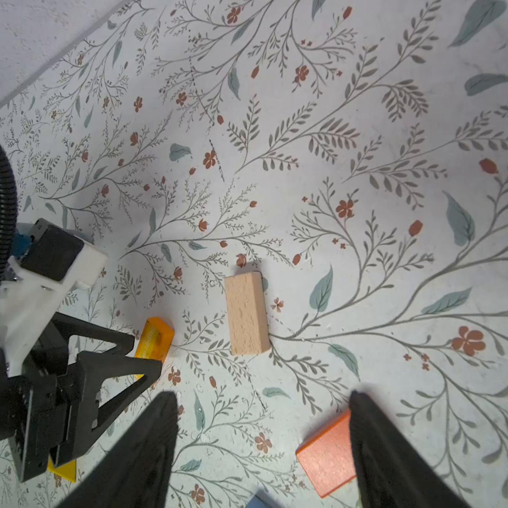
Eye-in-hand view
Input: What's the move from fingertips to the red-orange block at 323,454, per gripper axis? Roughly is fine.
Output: 42 mm to the right, 112 mm down, 49 mm forward.
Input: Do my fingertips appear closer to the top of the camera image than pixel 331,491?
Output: Yes.
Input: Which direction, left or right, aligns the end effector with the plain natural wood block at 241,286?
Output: Left.
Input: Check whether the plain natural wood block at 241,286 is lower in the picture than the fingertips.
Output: No.
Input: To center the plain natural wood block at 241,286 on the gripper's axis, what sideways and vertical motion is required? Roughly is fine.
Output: 15 mm to the left, 43 mm down.
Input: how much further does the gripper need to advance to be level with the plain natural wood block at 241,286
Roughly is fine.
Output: 132 mm.
